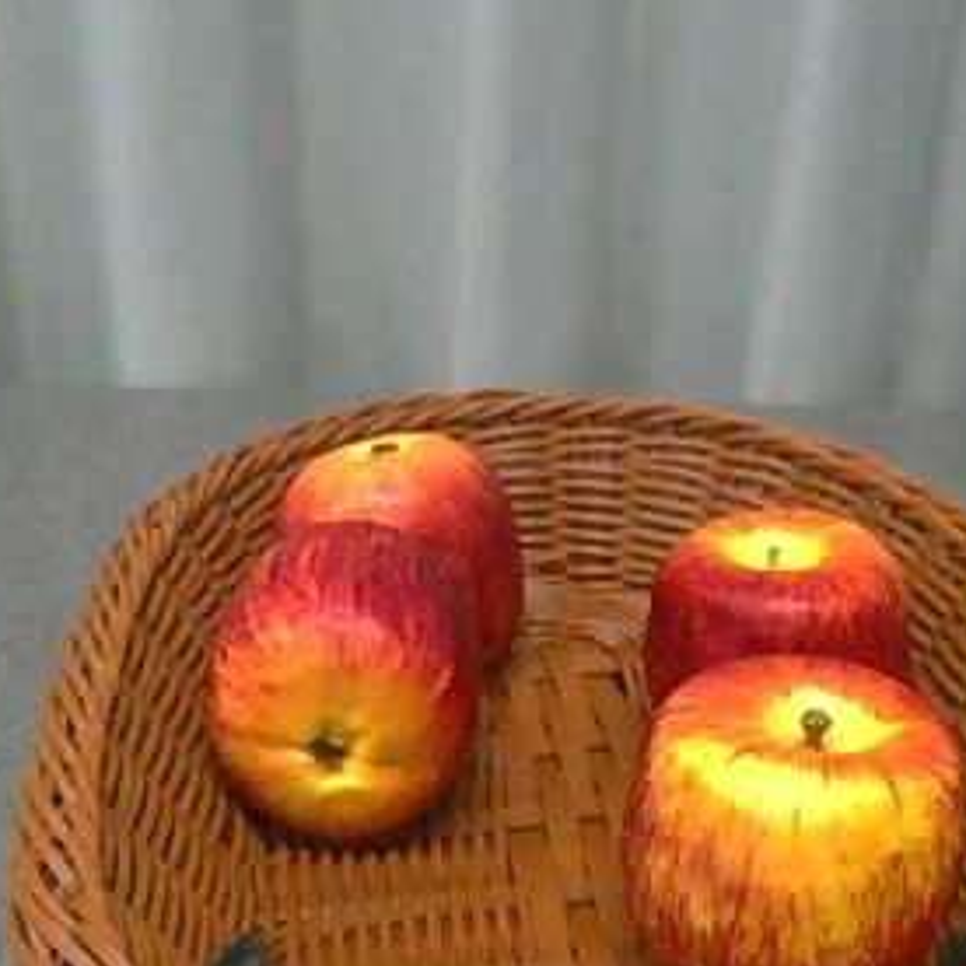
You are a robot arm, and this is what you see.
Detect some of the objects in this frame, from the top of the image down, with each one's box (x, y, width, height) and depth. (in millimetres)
- red apple: [280, 430, 245, 235]; 375 mm
- red apple: [644, 508, 266, 196]; 332 mm
- red apple: [210, 522, 270, 318]; 310 mm

